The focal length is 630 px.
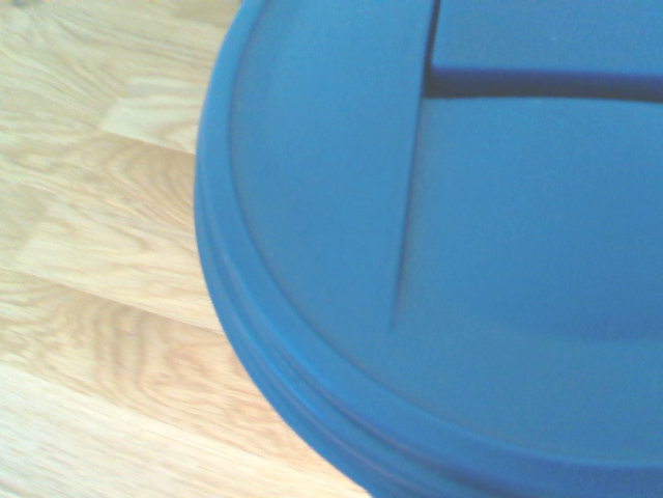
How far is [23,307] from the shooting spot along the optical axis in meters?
0.338

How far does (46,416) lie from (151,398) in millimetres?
52

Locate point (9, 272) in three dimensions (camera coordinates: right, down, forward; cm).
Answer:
(-17.7, 1.6, 34.9)

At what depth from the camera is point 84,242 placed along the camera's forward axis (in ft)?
1.163

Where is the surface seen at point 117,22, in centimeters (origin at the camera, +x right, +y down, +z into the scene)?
(-14.7, -15.1, 43.2)

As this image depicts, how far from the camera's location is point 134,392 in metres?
0.312

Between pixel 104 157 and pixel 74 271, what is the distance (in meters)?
0.076

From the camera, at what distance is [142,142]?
384mm

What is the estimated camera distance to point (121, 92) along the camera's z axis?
404mm

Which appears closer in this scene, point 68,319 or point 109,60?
point 68,319

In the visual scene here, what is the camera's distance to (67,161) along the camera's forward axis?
38.1 centimetres

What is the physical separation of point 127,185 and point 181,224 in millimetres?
44

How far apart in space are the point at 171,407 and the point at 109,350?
4.7 cm

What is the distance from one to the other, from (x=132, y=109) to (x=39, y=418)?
191mm

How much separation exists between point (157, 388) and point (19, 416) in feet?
0.226

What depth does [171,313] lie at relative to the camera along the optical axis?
1.084ft

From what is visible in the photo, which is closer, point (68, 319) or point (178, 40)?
point (68, 319)

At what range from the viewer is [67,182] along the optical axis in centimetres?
37.4

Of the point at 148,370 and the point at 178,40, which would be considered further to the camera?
the point at 178,40

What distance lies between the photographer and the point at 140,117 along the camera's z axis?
393mm

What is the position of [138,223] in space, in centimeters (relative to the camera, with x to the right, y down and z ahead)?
(-11.0, -1.1, 35.8)
